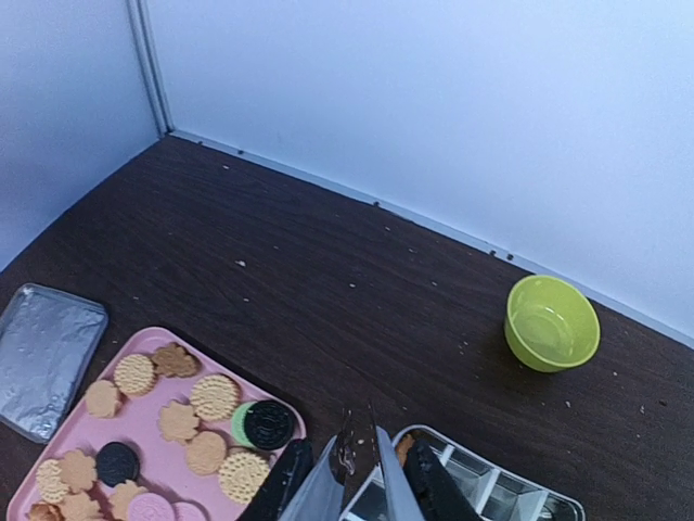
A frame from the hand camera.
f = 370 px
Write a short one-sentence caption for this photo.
A robot gripper hovers over a dark table with a pink tray of cookies, a metal tray, a divided tray and a lime green bowl.
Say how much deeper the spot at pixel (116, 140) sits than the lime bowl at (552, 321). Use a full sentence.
The additional distance from the camera to the spot at pixel (116, 140), beyond the lime bowl at (552, 321), is 8.3 in.
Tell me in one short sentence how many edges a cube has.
A cube has twelve edges.
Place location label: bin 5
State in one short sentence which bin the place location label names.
The place location label names bin 5.
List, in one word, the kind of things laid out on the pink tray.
Cookies
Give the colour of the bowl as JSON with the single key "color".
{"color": "lime green"}
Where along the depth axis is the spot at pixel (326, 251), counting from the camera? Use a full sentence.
The photo places the spot at pixel (326, 251) at a depth of 18.0 in.
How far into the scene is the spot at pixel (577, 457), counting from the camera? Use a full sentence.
From the lens, the spot at pixel (577, 457) is about 11.4 in away.
